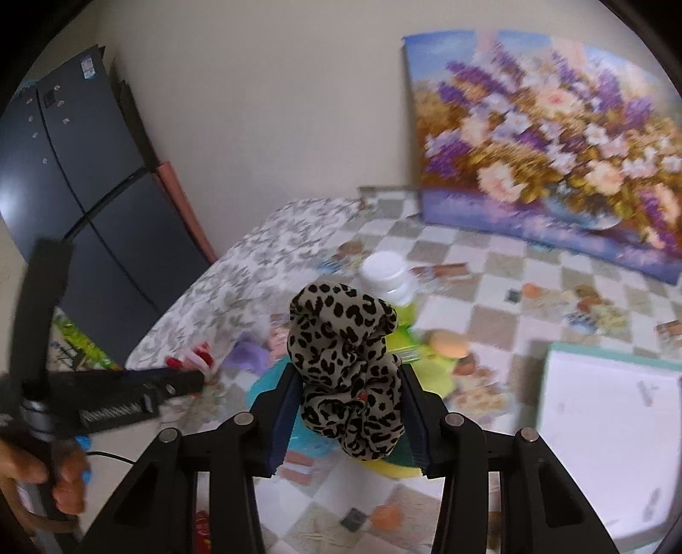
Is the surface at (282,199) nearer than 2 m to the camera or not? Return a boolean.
true
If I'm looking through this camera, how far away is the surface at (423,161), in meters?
~0.419 m
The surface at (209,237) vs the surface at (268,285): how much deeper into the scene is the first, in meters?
~0.925 m
